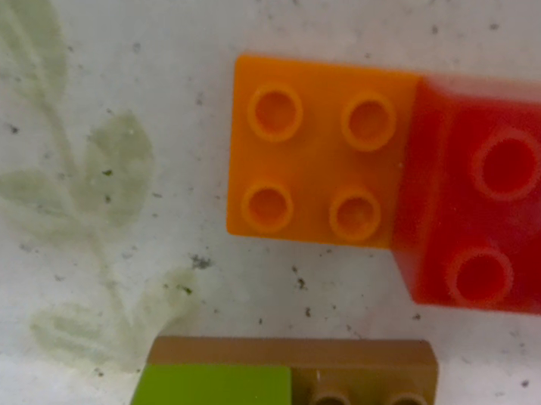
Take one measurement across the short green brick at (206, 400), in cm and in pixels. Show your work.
Physical size ≈ 3.1 cm
Edges: (133, 400), (291, 402)
Size in the image = √((291 − 133)² + (402 − 400)²) = 158 px
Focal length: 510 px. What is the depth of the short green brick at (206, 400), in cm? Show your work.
Depth = focal length × physical size ÷ size in the image = 510 × 3.1 ÷ 158 = 10.0 cm
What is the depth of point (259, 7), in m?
0.094
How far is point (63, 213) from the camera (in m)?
0.108
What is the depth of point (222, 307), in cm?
11.5
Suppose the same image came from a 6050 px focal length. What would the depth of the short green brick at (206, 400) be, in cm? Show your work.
Depth = focal length × physical size ÷ size in the image = 6050 × 3.1 ÷ 158 = 118.7 cm
